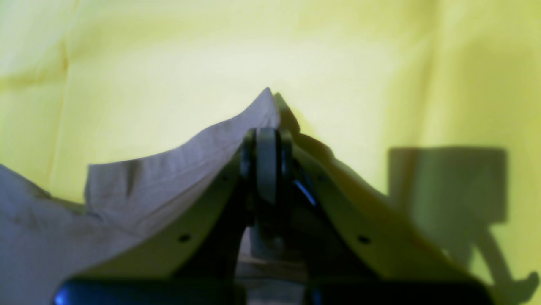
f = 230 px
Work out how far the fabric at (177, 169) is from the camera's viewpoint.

15.3 cm.

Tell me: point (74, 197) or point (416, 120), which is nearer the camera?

Point (416, 120).

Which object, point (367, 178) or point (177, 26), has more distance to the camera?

Point (177, 26).

